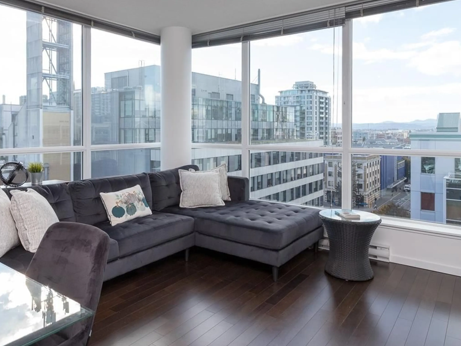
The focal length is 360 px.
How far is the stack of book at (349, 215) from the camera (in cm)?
332.8
